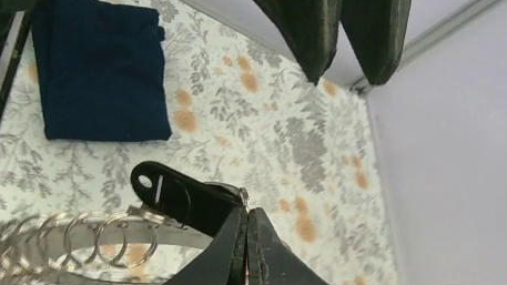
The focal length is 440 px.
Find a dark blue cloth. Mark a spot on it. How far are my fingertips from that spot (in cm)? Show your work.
Where the fingertips would meet: pixel (249, 215), depth ≈ 14.9 cm
Dark blue cloth: pixel (100, 61), depth ≈ 56.3 cm
Ahead = object depth - fingertip depth = 56.3 - 14.9 = 41.4 cm
Right of the fingertips ≈ -19.5 cm
Down from the fingertips ≈ -14.8 cm
Distance = √(ahead² + right² + down²) = √(41.4² + (-19.5)² + (-14.8)²) = 48.1 cm
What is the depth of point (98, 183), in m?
0.52
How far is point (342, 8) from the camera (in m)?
0.16
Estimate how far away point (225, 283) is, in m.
0.08
